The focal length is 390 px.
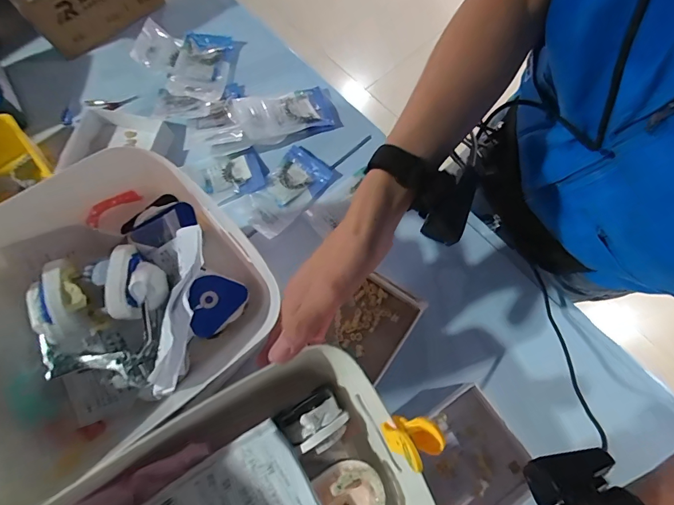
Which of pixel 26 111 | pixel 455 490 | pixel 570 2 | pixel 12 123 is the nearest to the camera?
pixel 570 2

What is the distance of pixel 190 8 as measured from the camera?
76.7cm

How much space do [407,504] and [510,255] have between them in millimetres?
343

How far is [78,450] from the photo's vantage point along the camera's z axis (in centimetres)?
37.7

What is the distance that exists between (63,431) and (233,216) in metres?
0.313

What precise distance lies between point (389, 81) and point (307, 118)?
1244mm

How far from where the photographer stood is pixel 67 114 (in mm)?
651

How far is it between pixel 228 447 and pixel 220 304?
0.132 metres

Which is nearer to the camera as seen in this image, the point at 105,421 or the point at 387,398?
the point at 105,421

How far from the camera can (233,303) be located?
0.403m

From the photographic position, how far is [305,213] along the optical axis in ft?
1.891

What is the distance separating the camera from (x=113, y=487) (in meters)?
0.343

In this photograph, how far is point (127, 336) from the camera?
397 mm

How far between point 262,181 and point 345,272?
34.0 cm

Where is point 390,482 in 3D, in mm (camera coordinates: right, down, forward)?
(54, 230, 388)

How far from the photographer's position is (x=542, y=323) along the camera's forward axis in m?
0.509

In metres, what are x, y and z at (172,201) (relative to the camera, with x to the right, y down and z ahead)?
(-0.166, -0.051, 0.408)

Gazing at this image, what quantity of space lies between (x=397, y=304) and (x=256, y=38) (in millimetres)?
524

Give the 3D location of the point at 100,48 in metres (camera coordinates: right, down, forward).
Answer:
(-0.397, -0.344, 0.684)

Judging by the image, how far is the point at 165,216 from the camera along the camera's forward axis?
390 mm

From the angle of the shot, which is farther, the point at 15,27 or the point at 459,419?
the point at 15,27

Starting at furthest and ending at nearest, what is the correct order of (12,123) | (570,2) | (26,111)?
(26,111) → (12,123) → (570,2)

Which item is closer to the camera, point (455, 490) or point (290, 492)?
point (290, 492)
